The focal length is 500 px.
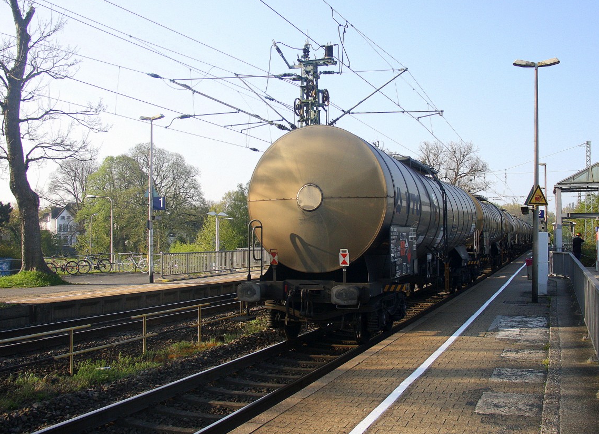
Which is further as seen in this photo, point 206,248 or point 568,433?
point 206,248

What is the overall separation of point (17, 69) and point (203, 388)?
698 inches

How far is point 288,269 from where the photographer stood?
9382 millimetres

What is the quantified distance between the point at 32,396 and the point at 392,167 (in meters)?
6.81

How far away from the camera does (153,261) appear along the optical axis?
25.8 meters

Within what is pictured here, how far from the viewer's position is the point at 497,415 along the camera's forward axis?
5.14 meters

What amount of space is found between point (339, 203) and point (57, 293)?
1255 centimetres

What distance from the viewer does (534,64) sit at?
1469cm

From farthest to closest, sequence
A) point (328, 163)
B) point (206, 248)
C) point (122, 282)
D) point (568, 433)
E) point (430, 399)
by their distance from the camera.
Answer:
point (206, 248) → point (122, 282) → point (328, 163) → point (430, 399) → point (568, 433)

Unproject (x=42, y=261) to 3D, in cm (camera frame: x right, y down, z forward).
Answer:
(-1035, 180, 2027)

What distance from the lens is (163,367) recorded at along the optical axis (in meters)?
7.86

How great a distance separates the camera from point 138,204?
45.1 meters

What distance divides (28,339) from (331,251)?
22.0ft

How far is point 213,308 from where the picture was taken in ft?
45.3

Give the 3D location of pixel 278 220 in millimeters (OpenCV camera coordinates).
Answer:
(-378, 56, 8904)

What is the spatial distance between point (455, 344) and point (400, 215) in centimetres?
241

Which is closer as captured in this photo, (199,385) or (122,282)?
(199,385)

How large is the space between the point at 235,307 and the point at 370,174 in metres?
7.52

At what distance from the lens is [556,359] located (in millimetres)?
7172

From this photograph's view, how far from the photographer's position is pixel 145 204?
4513 cm

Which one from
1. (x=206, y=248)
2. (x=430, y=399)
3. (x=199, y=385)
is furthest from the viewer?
(x=206, y=248)

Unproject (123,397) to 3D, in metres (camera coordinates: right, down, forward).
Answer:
(-2.33, 2.39, 6.67)
